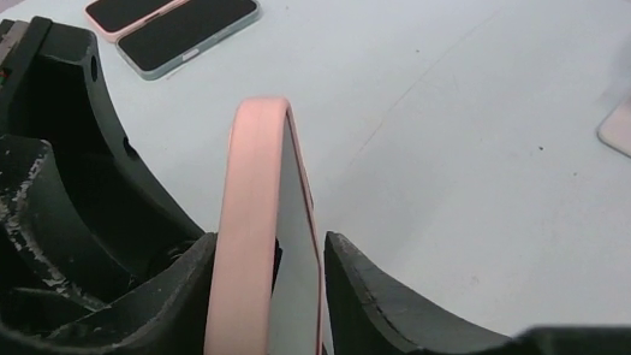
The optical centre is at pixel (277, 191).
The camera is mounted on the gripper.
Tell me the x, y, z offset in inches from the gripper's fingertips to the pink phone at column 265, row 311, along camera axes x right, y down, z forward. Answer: (-0.1, 0.4, -1.9)
